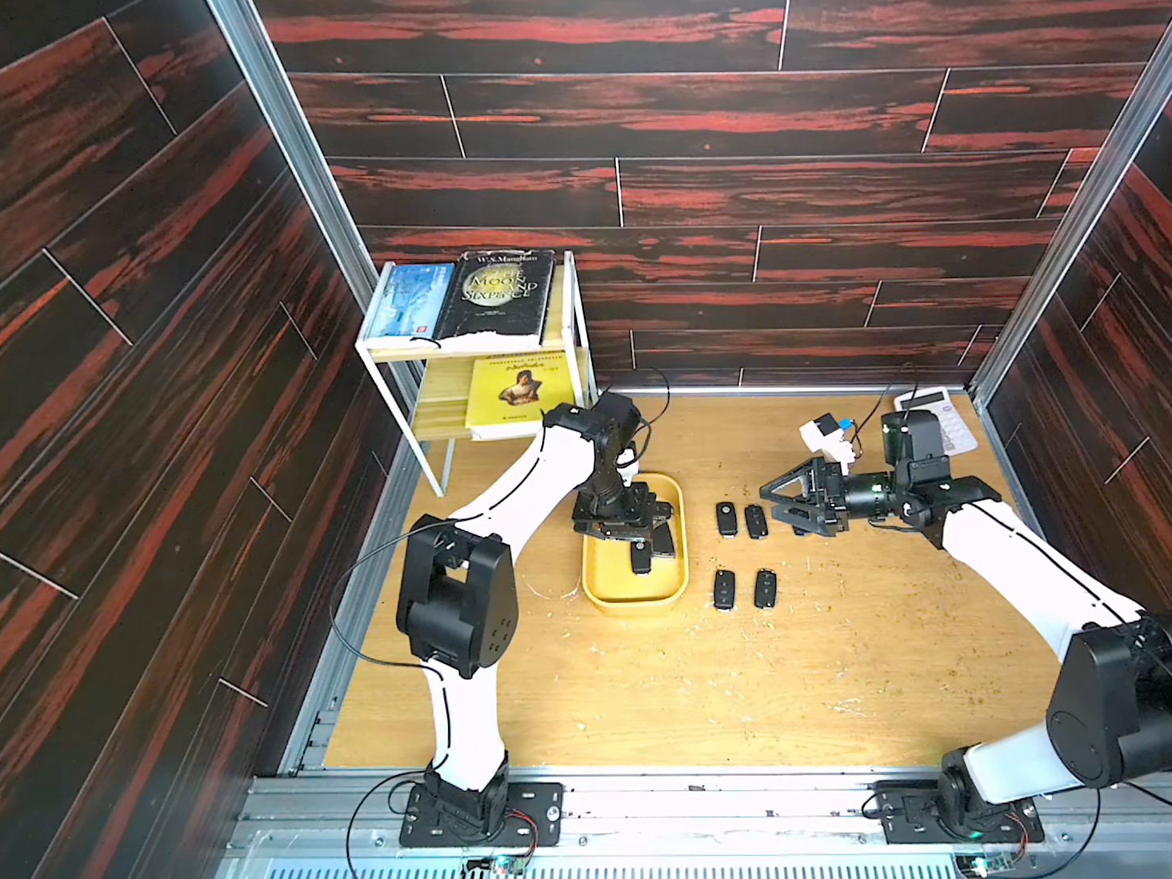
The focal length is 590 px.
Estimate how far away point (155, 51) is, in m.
0.65
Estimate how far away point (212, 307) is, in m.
0.71
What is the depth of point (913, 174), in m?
0.90
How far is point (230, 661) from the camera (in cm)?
74.0
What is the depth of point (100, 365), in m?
0.57
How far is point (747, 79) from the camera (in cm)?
79.0
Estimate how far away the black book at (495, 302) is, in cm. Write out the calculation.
Actual size ~ 15.1 cm
Edge pixels: (444, 302), (546, 302)
Size in pixels = 546 - 444 = 102 px
Depth = focal length * actual size / size in pixels = 590 * 15.1 / 102 = 87.3 cm
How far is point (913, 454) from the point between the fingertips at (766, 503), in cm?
19.6
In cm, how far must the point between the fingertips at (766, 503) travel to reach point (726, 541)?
25.5
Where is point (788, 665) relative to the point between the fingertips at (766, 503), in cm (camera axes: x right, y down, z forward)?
4.8, 25.1, 9.9
